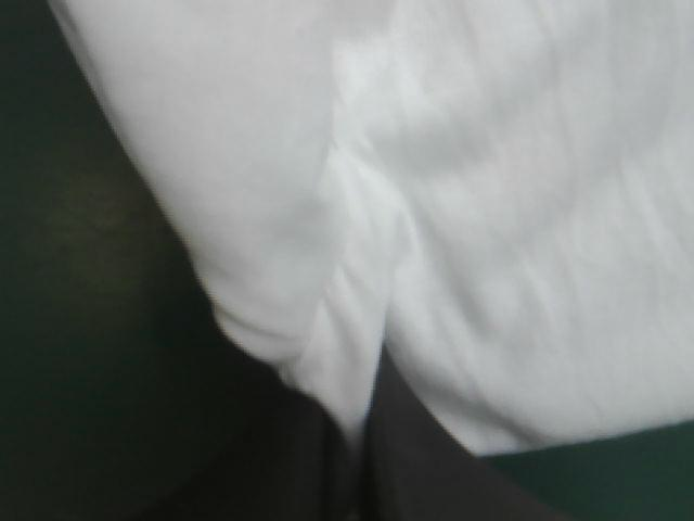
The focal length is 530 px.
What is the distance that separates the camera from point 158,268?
10.9 centimetres

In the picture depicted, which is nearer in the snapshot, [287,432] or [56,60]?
[287,432]

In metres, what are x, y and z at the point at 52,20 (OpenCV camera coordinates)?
(-0.053, -0.039, 0.099)

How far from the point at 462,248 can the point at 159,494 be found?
0.280 feet

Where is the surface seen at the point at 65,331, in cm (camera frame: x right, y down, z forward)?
(-5.6, 2.0, 11.0)

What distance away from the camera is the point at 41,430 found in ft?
0.377

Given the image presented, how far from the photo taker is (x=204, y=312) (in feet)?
0.363

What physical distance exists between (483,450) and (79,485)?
88 millimetres

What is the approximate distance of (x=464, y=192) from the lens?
4.59 inches

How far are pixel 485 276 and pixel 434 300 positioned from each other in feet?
0.041

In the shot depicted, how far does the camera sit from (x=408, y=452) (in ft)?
0.241

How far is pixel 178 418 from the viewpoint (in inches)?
4.52

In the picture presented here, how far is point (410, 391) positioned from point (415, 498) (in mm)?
30

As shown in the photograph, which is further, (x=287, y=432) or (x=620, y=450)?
(x=620, y=450)

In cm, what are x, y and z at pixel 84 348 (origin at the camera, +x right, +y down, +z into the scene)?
(-5.3, 2.4, 11.1)

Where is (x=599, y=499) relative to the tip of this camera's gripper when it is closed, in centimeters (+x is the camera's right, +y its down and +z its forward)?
(5.5, 2.8, 0.0)

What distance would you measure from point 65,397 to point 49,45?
0.231 ft

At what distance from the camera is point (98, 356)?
4.38 inches

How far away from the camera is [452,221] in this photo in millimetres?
116

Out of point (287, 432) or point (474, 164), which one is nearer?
point (287, 432)

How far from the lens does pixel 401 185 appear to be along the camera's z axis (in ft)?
0.378

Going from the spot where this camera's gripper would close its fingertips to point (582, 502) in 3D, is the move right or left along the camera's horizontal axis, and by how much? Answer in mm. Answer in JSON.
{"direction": "right", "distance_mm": 52}

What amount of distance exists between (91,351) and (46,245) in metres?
0.023

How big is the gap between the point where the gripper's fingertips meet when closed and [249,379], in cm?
2.2

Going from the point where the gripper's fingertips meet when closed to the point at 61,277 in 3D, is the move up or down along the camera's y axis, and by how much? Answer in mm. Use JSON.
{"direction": "up", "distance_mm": 23}
